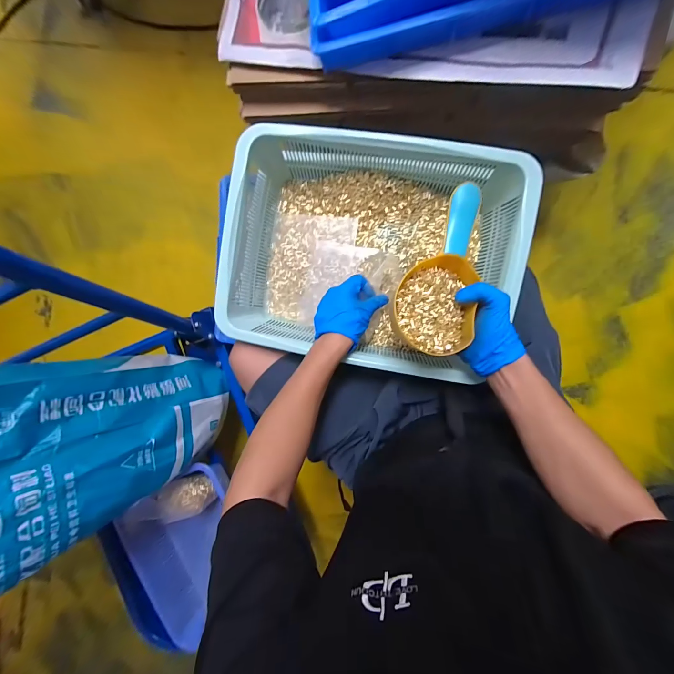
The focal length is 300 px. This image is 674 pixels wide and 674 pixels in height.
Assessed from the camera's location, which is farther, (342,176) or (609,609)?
(342,176)

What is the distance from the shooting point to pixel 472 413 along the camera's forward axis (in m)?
0.45

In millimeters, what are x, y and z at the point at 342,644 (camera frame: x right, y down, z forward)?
(4, 226, 221)

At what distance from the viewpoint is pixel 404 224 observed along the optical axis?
20.26 inches

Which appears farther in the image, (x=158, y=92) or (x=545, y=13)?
(x=158, y=92)

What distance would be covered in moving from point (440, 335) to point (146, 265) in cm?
86.9

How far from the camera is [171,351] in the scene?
2.251 ft

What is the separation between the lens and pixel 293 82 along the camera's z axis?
1.449 ft

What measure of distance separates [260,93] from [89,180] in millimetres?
719

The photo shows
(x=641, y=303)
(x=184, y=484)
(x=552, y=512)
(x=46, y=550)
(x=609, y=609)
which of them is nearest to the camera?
(x=609, y=609)

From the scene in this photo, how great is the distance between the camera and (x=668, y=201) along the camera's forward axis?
2.158 ft

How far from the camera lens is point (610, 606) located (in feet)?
0.64

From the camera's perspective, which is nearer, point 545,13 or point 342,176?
point 545,13

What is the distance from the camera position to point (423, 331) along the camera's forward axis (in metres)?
0.37

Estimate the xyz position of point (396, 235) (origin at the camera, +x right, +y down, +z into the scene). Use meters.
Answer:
(0.102, -0.174, 0.515)

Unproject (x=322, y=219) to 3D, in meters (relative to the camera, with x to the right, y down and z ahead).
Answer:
(-0.026, -0.209, 0.533)

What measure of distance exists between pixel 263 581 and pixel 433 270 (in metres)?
0.35

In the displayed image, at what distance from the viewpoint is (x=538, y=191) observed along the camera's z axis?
15.58 inches

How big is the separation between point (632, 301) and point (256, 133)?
2.839 ft

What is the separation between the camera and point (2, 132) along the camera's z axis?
0.84m

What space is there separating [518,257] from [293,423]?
1.209 feet

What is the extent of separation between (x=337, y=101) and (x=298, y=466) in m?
0.52

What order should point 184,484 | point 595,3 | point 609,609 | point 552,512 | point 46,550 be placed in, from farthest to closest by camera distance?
point 184,484 > point 46,550 > point 595,3 > point 552,512 > point 609,609
